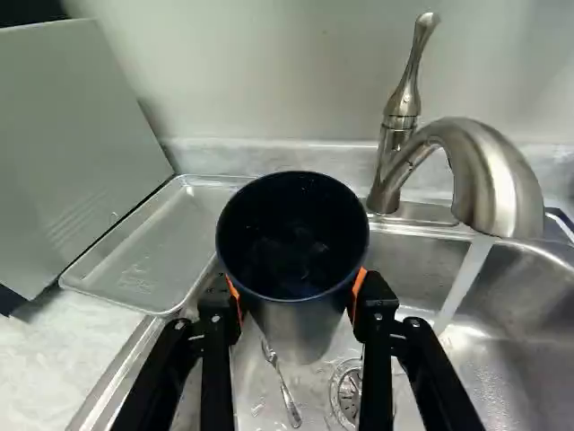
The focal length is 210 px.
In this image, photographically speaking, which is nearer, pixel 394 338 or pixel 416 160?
pixel 394 338

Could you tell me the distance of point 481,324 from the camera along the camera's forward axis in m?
0.41

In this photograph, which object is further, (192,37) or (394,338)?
(192,37)

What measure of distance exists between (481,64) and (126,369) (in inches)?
25.21

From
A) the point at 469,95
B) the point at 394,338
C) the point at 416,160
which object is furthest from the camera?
the point at 469,95

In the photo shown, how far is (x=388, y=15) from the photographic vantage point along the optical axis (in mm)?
302

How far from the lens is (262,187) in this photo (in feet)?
0.43

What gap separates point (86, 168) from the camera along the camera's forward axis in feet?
1.14

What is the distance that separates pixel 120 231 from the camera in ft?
1.33

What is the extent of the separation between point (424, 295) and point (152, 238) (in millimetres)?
550

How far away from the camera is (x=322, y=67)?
1.193 feet

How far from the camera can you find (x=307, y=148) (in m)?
0.44

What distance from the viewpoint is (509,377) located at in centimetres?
35.1

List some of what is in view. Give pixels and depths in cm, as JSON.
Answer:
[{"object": "spoon", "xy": [285, 396], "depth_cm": 38.6}, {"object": "dark cup", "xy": [296, 238], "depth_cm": 16.4}, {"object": "shallow metal tray", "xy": [144, 261], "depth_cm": 36.7}, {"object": "faucet", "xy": [489, 175], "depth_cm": 13.8}]

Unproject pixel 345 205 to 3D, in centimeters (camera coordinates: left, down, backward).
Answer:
(-2.9, -1.1, -12.5)

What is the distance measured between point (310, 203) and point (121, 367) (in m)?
0.31

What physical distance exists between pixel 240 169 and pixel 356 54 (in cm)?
31.6

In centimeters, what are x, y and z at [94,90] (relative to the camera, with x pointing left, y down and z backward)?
(32.9, -22.0, -34.2)
